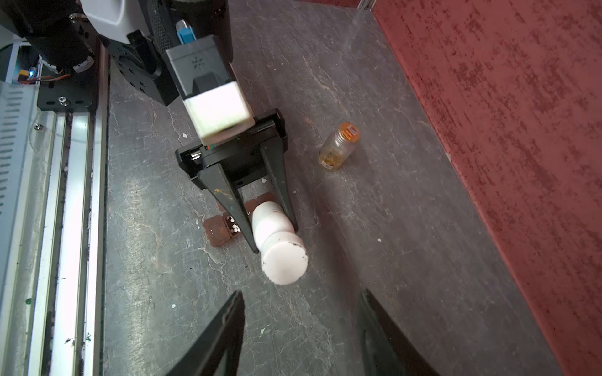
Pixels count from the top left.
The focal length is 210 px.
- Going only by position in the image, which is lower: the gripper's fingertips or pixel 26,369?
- Pixel 26,369 is lower in the image.
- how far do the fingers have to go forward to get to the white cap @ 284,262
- Estimated 4.2cm.
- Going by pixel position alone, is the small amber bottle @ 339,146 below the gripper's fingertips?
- No.
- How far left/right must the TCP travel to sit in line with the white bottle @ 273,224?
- It comes to 1.7cm left.
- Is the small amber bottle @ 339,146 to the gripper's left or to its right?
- Going by the photo, right.
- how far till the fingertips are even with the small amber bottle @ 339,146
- Roughly 28.7cm ahead of the tips.
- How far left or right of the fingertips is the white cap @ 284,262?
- It comes to 0.7cm left.
